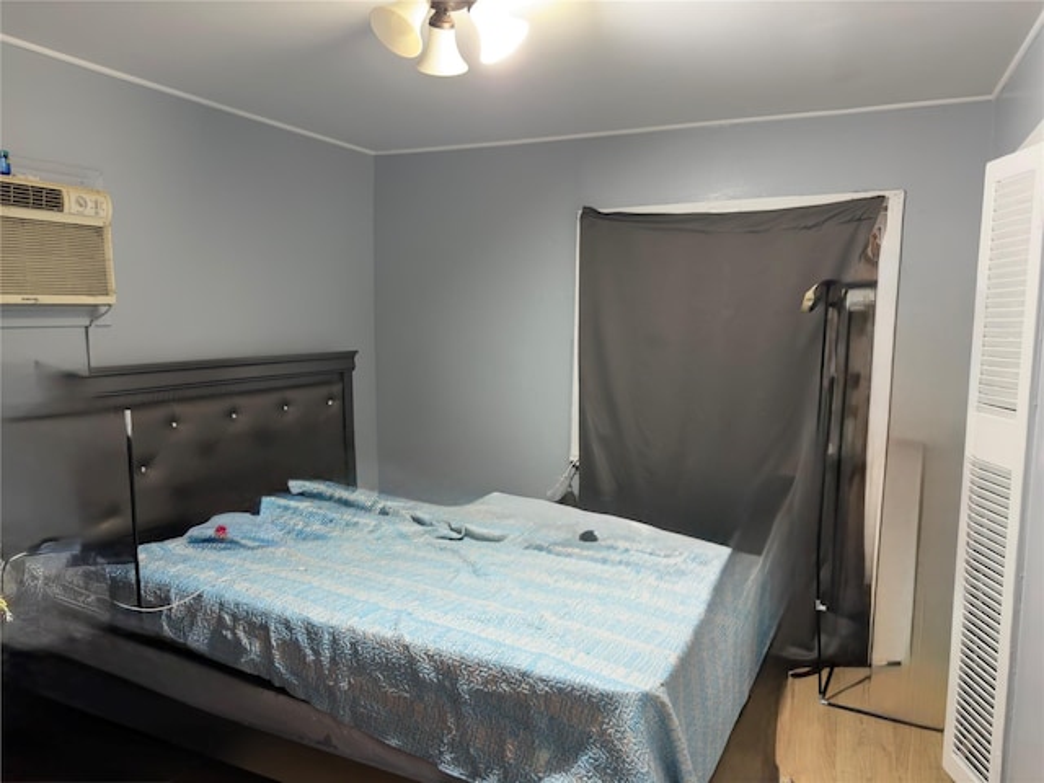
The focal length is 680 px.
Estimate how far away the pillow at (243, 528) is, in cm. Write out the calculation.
Edge pixels: (185, 536), (273, 536)
Physical size ≈ 29.1 cm
Size in pixels = 273 - 185 = 88 px
Depth = focal length × physical size / size in pixels = 680 × 29.1 / 88 = 224.9 cm
